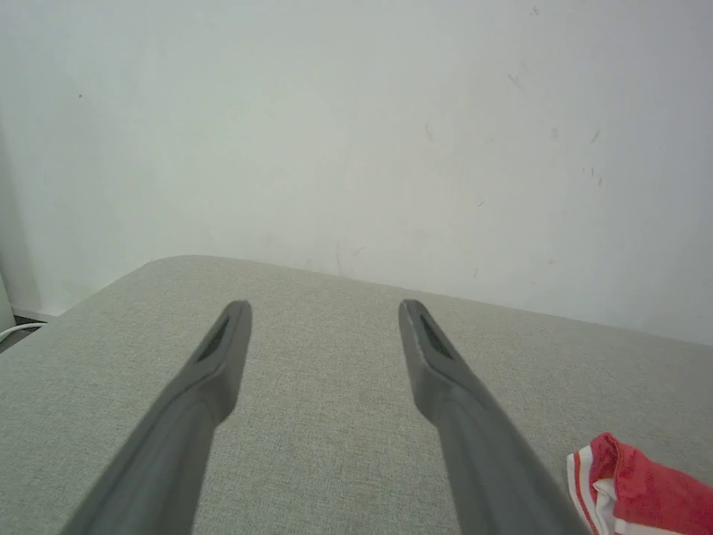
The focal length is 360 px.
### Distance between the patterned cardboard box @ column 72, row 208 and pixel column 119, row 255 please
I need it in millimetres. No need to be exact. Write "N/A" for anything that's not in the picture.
N/A

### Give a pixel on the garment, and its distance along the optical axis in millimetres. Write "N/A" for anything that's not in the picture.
column 674, row 483, 230 millimetres

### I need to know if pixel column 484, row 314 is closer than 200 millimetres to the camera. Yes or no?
No.

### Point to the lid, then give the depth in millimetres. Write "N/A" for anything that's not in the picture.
N/A

